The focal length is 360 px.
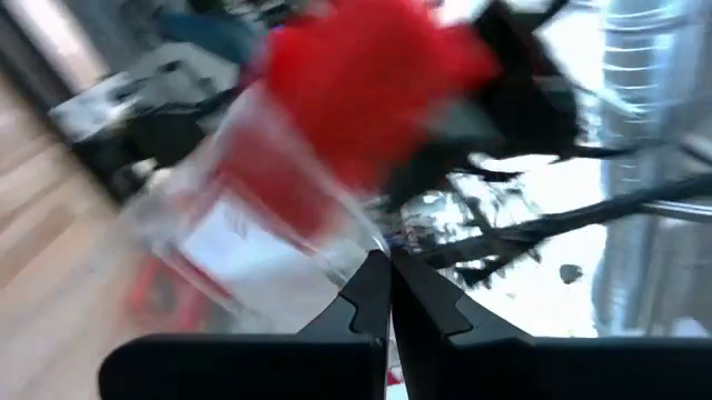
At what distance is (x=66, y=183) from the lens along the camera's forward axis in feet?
1.57

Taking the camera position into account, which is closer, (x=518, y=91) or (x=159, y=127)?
(x=518, y=91)

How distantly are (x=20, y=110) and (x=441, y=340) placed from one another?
1.978ft

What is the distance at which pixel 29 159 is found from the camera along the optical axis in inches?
17.34

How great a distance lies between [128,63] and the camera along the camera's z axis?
77.40 inches

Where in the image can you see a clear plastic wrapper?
(250, 240)

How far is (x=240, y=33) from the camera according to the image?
211.2 cm

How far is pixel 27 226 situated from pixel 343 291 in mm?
514

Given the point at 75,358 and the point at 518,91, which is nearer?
the point at 518,91

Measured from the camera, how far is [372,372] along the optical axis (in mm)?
35

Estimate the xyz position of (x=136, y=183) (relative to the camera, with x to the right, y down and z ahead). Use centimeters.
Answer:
(-35.2, -3.1, 56.6)

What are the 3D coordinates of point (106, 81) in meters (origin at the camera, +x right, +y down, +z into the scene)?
(-0.410, -0.198, 0.580)

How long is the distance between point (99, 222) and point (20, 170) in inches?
4.49

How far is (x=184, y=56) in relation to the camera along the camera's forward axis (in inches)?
88.53

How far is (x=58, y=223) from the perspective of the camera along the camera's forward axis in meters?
0.45

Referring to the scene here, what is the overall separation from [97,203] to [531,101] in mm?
576

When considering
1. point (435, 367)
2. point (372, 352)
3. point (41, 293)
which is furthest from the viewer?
point (41, 293)

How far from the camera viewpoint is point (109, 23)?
190.1cm
